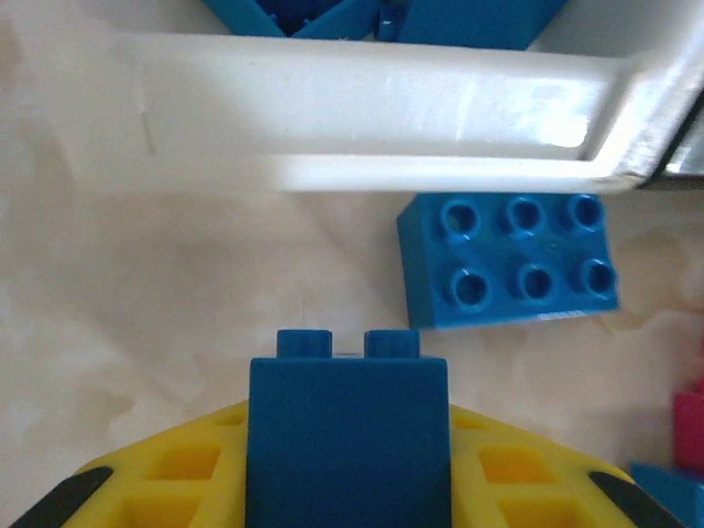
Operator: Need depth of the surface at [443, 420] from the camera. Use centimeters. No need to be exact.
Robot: I'd say 6 centimeters.
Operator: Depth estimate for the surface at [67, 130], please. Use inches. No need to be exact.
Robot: Roughly 3 inches.
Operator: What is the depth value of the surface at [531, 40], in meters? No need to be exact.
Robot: Around 0.11 meters.
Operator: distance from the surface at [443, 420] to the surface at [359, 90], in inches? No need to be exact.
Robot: Close to 2 inches.
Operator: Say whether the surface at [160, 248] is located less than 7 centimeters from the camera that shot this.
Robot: No
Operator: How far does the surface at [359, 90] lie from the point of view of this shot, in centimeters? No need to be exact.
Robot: I'd say 8 centimeters.
